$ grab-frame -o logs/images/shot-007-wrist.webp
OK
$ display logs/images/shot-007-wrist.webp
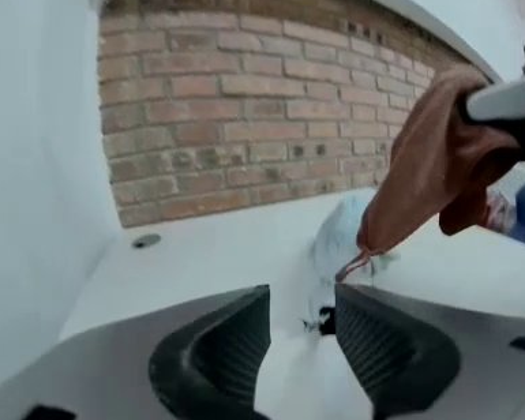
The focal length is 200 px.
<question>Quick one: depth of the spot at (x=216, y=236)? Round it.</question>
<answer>~47 centimetres</answer>
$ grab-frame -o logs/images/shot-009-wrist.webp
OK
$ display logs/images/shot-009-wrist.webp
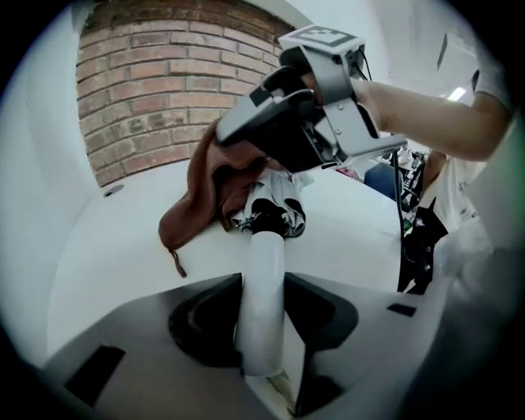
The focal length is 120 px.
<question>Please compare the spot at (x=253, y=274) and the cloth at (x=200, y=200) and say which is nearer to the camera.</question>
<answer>the spot at (x=253, y=274)</answer>
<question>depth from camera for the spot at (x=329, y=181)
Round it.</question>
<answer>~36 centimetres</answer>
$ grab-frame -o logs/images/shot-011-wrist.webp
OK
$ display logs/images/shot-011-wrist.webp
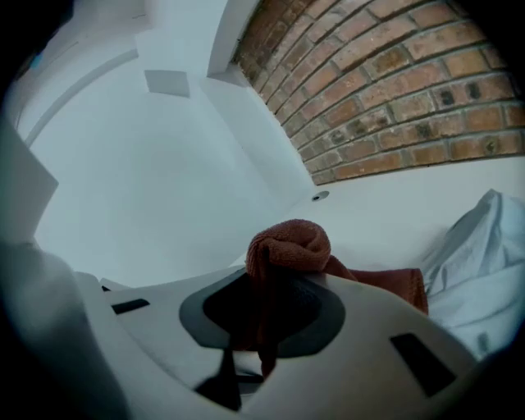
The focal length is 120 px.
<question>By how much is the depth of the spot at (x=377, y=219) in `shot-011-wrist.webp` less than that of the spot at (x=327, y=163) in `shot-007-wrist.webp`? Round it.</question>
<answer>45 centimetres</answer>
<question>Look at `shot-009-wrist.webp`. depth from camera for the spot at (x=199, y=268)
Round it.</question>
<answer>~12 centimetres</answer>
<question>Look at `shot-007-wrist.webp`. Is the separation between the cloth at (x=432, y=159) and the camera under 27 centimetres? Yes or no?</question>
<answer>yes</answer>
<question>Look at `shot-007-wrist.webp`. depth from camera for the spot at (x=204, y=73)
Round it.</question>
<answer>~46 centimetres</answer>
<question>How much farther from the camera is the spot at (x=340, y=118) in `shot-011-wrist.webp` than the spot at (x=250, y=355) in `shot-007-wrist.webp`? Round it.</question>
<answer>20 centimetres</answer>
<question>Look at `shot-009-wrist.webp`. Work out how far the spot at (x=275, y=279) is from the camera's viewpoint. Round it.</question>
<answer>~9 centimetres</answer>
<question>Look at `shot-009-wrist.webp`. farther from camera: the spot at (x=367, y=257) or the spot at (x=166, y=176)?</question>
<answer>the spot at (x=166, y=176)</answer>
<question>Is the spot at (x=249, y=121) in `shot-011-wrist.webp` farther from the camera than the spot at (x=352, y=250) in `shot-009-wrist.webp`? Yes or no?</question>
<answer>yes</answer>
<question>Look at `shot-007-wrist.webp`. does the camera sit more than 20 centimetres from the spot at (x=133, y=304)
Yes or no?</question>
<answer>yes</answer>
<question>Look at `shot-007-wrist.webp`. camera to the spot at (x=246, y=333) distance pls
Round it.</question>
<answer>~9 centimetres</answer>
